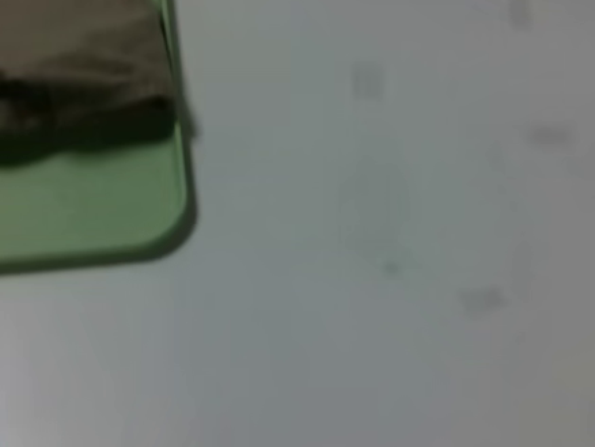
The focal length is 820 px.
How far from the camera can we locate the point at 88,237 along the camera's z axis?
18.18 inches

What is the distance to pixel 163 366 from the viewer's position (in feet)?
1.43

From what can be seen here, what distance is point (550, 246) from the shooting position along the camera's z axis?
50.1 cm

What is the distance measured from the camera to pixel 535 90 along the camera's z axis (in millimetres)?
559

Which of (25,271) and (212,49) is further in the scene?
(212,49)

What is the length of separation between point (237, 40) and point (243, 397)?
0.792 ft

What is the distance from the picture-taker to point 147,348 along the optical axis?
440 millimetres

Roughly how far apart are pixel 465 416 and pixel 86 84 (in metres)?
0.27

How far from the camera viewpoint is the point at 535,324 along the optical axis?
475mm

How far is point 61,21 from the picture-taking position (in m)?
0.47

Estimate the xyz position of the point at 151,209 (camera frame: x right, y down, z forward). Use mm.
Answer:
(-84, -8, 475)

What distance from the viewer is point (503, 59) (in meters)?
0.57

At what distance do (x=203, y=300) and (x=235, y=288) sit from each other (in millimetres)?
19

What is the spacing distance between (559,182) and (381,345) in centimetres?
16.6

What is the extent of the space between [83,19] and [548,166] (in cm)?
30.1

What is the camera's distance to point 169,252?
46.8 cm

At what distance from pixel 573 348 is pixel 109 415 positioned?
0.838 feet

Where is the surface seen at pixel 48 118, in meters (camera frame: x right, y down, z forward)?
(-0.139, -0.058, 0.460)

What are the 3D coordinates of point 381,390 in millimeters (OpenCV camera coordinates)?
(44, 89, 445)

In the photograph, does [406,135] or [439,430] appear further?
[406,135]

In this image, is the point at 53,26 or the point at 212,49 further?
the point at 212,49
